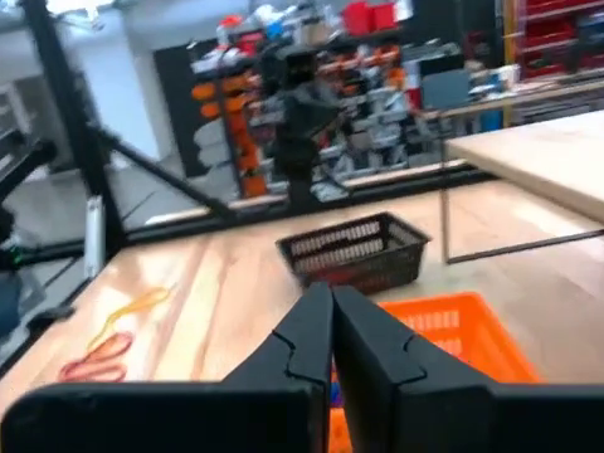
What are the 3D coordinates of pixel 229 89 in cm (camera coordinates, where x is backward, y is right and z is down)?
(-251.3, -44.8, -84.4)

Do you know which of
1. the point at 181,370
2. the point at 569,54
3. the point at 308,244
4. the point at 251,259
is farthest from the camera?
the point at 569,54

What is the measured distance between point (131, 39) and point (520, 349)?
395.4 cm

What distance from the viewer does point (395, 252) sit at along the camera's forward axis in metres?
0.446

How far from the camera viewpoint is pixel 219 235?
75.0cm

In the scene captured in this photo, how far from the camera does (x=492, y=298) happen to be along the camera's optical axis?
42.3 centimetres

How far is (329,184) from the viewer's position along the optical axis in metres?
0.808

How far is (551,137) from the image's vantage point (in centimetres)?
38.5

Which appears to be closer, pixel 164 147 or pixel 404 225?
pixel 404 225

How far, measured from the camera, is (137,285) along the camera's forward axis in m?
0.614

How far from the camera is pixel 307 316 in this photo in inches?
3.19

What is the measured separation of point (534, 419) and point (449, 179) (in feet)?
2.521

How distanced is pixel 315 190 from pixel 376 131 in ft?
5.341

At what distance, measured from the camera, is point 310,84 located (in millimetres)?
546

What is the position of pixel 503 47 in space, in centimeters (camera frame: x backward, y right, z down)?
(-365.2, 178.3, -158.5)

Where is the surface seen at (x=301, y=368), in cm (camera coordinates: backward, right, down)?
(-6.1, 0.0, 2.1)

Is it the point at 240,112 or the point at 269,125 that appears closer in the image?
the point at 269,125

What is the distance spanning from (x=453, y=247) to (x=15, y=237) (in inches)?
32.06

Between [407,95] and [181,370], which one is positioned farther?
[407,95]

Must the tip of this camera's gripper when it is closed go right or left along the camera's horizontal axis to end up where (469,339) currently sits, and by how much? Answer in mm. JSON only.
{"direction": "right", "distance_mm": 125}

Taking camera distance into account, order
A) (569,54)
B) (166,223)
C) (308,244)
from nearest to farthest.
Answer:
(308,244) < (166,223) < (569,54)

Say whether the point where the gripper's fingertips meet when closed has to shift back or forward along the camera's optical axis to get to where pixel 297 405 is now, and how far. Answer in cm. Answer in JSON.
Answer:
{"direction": "back", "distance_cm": 7.5}

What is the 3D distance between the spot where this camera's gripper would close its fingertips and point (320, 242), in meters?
0.421

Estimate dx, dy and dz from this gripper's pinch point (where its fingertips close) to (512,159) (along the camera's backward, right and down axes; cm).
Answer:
(-23.9, 17.0, -7.6)

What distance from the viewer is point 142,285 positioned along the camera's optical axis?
61.0 centimetres

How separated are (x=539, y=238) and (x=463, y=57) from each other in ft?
6.174

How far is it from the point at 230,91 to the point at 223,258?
209.2cm
